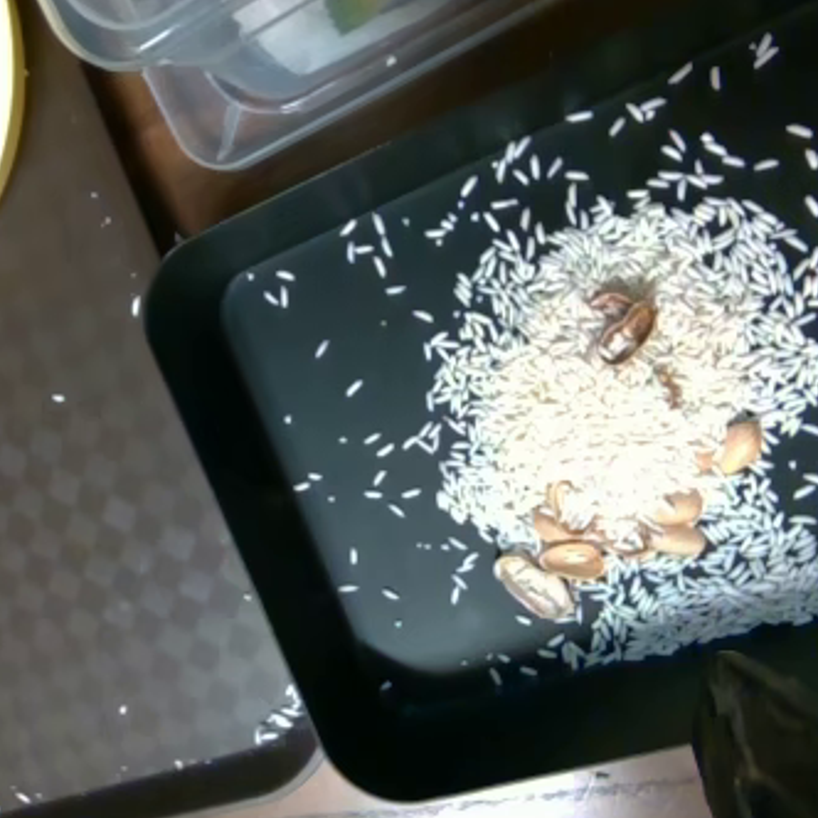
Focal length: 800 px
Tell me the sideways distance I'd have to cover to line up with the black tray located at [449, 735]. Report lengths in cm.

right 5.3 centimeters

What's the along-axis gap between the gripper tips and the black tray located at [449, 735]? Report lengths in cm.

about 13.3 centimeters

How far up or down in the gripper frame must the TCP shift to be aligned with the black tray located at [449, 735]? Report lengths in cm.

down 13.8 centimeters

